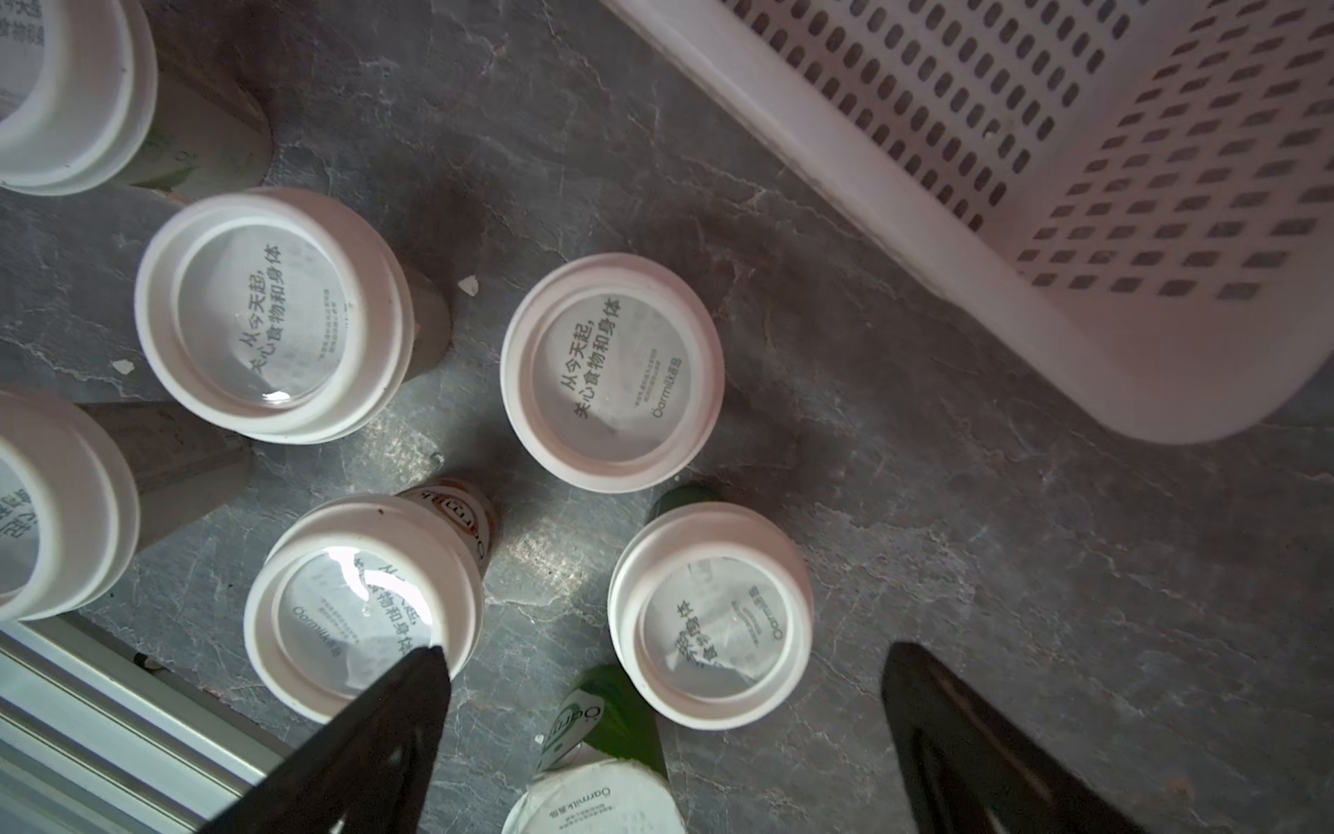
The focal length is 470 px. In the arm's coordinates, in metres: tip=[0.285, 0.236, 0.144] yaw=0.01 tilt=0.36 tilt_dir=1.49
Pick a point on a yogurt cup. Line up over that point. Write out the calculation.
Yogurt cup: at (613, 349)
Going straight down, the gripper lands at: (656, 552)
Offset right in the picture ~ -0.013 m
Offset up in the picture ~ 0.062 m
Picture right, in the arm's axes = (cos(yaw), sin(yaw)) = (cos(0.01), sin(0.01)) = (1.000, 0.010)
Picture up, in the arm's axes = (-sin(yaw), cos(yaw)) = (-0.010, 1.000)
Move = offset right * picture right + offset up * picture up = -0.013 * (1.000, 0.010) + 0.062 * (-0.010, 1.000) = (-0.014, 0.062) m
New position = tip + move = (0.285, 0.236) + (-0.014, 0.062) = (0.271, 0.298) m
Length of the move = sqrt((-0.014)**2 + 0.062**2) = 0.064 m
Lined up already (within 0.02 m)? 0.064 >= 0.02, so no
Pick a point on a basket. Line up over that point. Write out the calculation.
Basket: at (1081, 160)
Going straight down, the gripper lands at: (656, 552)
Offset right in the picture ~ 0.181 m
Offset up in the picture ~ 0.137 m
Picture right, in the arm's axes = (cos(yaw), sin(yaw)) = (cos(0.01), sin(0.01)) = (1.000, 0.010)
Picture up, in the arm's axes = (-sin(yaw), cos(yaw)) = (-0.010, 1.000)
Move = offset right * picture right + offset up * picture up = 0.181 * (1.000, 0.010) + 0.137 * (-0.010, 1.000) = (0.180, 0.139) m
New position = tip + move = (0.285, 0.236) + (0.180, 0.139) = (0.465, 0.375) m
Length of the move = sqrt(0.180**2 + 0.139**2) = 0.227 m
Lined up already (within 0.02 m)? 0.227 >= 0.02, so no
